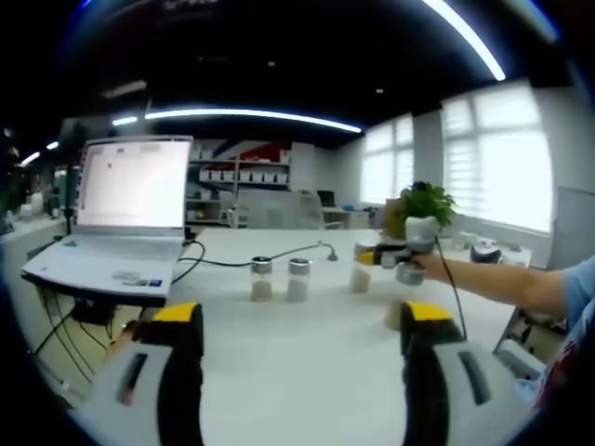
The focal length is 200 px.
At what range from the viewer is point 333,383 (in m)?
0.184

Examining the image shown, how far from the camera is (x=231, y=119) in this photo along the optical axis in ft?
14.644

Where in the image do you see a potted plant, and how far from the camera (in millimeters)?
(423,207), 938 millimeters

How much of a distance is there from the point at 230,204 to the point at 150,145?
3.476 metres

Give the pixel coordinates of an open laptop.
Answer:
(126, 217)

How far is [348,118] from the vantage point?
3978 mm

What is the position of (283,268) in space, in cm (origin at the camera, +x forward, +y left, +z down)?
(59.2, 6.1, 15.2)

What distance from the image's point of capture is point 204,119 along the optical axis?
4228mm

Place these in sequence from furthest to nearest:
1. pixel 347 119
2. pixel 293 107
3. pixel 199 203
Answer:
pixel 199 203 > pixel 347 119 > pixel 293 107

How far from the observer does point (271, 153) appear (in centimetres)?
516.1

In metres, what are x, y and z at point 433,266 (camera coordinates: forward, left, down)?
(0.334, -0.276, 0.097)

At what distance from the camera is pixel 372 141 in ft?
12.965

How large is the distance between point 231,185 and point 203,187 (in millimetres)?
804

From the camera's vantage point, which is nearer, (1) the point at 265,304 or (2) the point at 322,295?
(1) the point at 265,304

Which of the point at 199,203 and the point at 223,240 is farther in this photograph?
the point at 199,203

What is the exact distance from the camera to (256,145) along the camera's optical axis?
5033 mm

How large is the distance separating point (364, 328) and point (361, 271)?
6.38 inches

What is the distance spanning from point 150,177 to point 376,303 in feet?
1.993

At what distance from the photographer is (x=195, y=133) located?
14.392 feet
